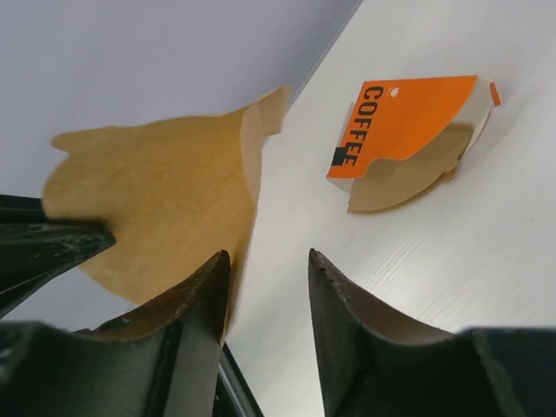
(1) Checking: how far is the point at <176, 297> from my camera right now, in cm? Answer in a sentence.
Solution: In this image, the depth of the point at <176, 297> is roughly 9.0 centimeters.
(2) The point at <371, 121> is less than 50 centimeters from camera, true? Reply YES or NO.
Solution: YES
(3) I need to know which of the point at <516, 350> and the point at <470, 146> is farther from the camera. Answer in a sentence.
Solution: Seen from the camera, of the point at <516, 350> and the point at <470, 146> the further one is the point at <470, 146>.
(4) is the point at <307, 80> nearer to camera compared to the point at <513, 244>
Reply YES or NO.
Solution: NO
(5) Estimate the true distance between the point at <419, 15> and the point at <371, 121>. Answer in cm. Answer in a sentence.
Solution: The Euclidean distance from the point at <419, 15> to the point at <371, 121> measures 18.4 centimeters.
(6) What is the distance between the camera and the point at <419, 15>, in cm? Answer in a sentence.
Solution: Along the camera's viewing axis, the point at <419, 15> is 44.0 centimeters out.
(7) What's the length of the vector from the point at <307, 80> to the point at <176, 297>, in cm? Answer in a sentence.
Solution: The point at <307, 80> and the point at <176, 297> are 52.1 centimeters apart.
